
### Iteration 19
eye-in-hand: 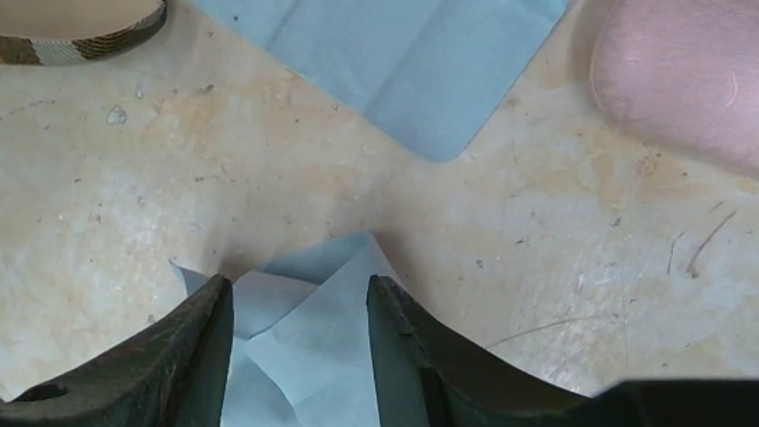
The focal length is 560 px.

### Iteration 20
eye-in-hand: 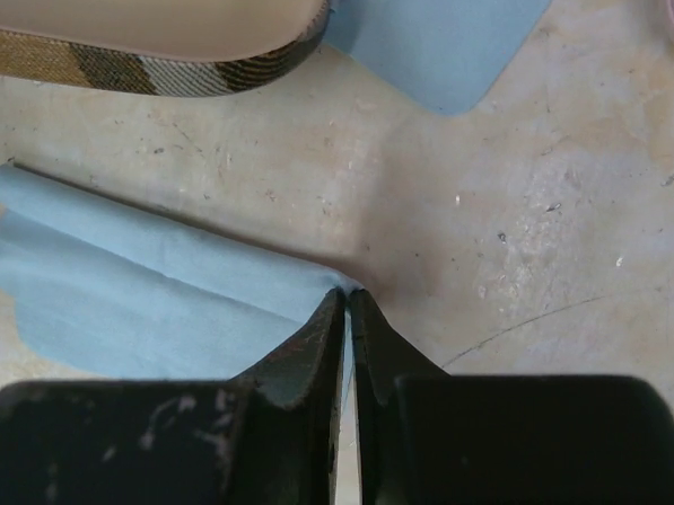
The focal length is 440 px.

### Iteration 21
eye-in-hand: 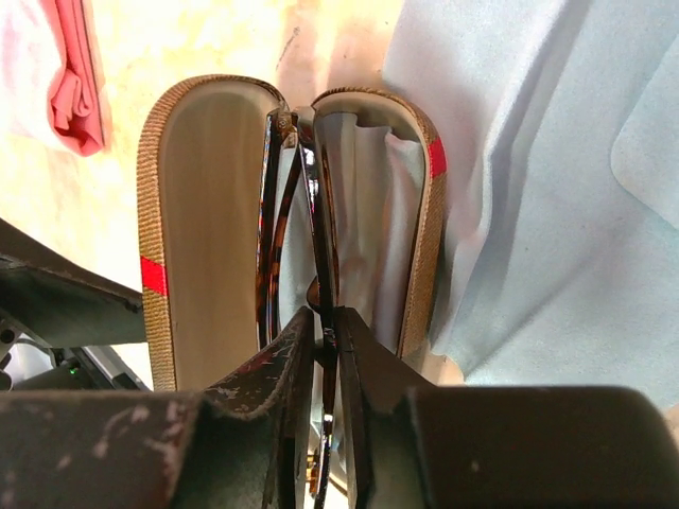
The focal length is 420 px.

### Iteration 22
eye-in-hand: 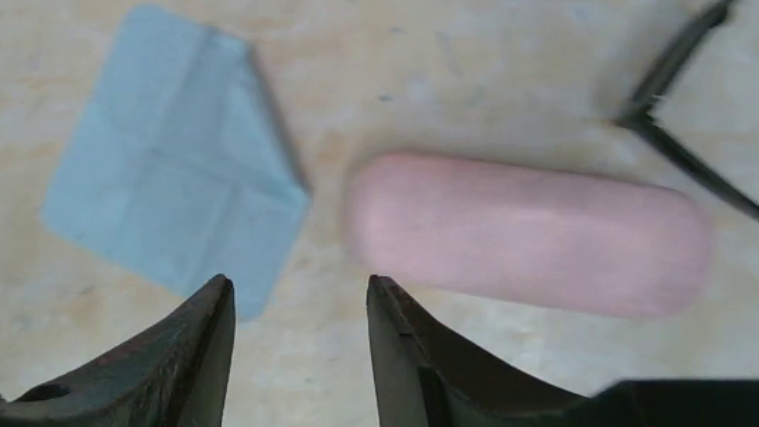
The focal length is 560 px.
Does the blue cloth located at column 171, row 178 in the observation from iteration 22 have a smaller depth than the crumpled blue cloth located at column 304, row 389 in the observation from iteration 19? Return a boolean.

False

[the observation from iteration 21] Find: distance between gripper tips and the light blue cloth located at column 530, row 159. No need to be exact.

82 mm.

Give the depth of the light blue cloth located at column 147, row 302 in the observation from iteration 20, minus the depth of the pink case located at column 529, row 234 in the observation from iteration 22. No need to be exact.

-72 mm.

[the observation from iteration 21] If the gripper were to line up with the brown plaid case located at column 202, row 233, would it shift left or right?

Left.

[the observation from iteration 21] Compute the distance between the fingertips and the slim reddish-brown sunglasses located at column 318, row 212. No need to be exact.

44 mm.

